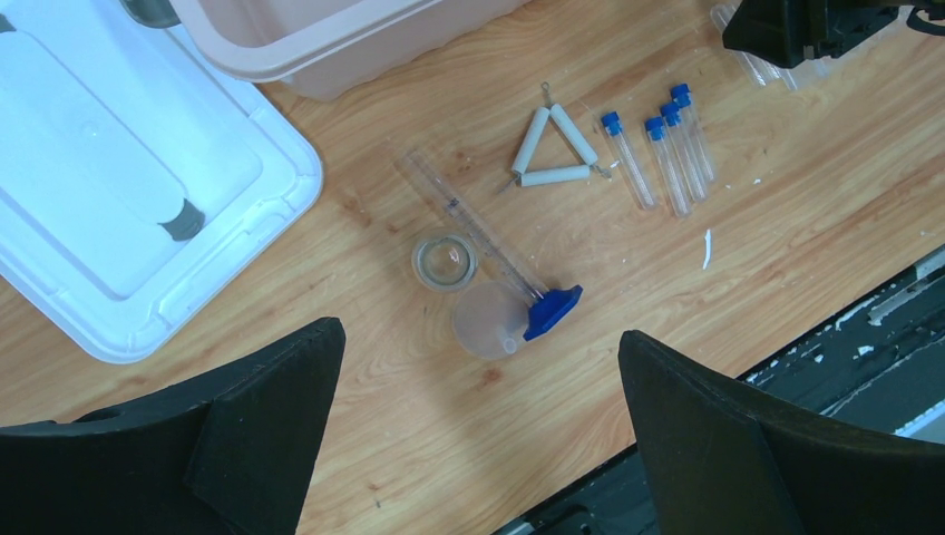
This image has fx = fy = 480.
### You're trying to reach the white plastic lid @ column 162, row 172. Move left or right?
left

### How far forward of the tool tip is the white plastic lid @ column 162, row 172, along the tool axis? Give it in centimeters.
20

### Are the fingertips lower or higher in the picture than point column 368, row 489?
higher

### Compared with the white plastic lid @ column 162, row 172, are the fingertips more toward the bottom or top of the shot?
bottom

